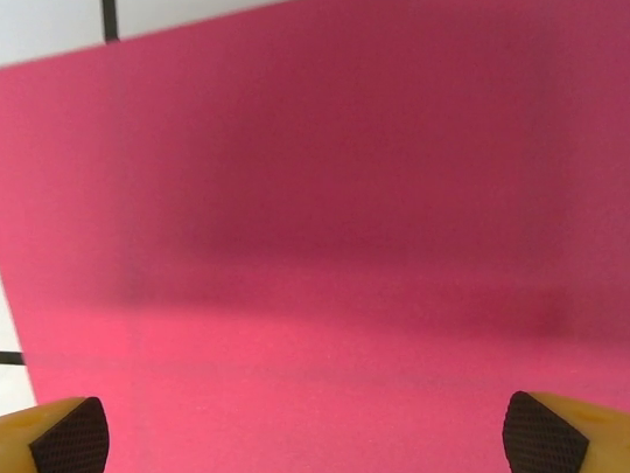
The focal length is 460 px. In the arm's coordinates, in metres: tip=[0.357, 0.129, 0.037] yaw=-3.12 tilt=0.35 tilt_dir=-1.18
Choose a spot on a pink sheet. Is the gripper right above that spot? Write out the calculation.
Pink sheet: pixel (301, 229)
Where the gripper would land: (317, 364)
Offset right in the picture ≈ -0.003 m
Offset up in the picture ≈ 0.035 m
Picture right, in the arm's axes = (cos(yaw), sin(yaw)) = (cos(-3.12), sin(-3.12)) = (-1.000, -0.022)
Picture up, in the arm's axes = (-sin(yaw), cos(yaw)) = (0.022, -1.000)
Move = offset right · picture right + offset up · picture up = -0.003 · (-1.000, -0.022) + 0.035 · (0.022, -1.000) = (0.004, -0.035) m
Target = tip + move = (0.357, 0.129) + (0.004, -0.035) = (0.361, 0.094) m
Distance to move = √(0.004² + (-0.035)²) = 0.035 m
Lined up (within 0.02 m)? 0.035 ≥ 0.02, so no
